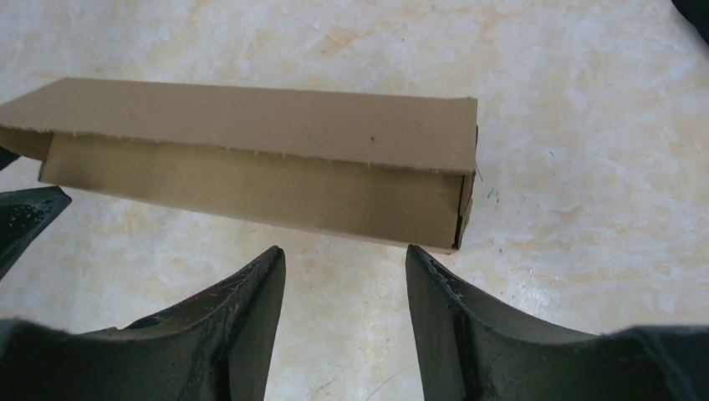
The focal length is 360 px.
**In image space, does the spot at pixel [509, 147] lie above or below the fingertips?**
Above

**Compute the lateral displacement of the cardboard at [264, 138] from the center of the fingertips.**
Left: 3.8 cm

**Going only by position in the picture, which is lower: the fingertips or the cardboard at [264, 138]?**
The fingertips

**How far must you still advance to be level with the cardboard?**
Around 5.1 cm

